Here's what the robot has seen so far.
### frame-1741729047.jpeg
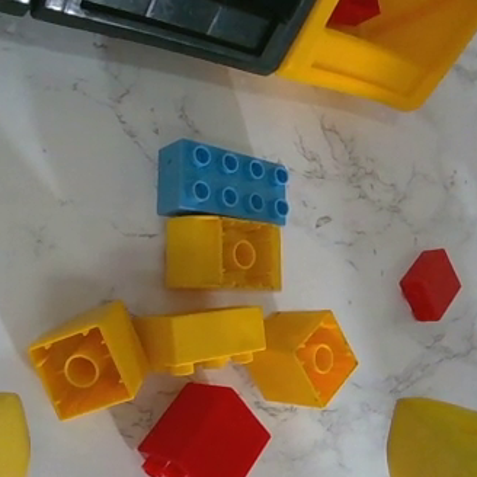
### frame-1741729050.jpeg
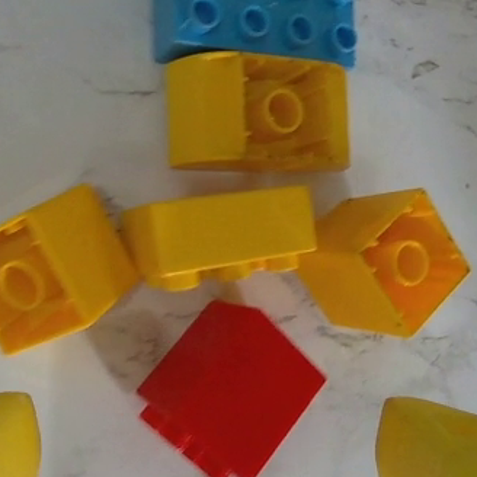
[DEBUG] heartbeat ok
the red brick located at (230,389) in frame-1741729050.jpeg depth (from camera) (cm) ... 15.2
